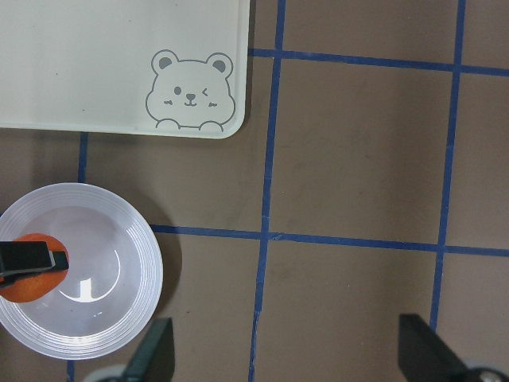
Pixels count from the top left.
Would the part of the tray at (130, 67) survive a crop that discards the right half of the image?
yes
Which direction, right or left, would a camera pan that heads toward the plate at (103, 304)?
left
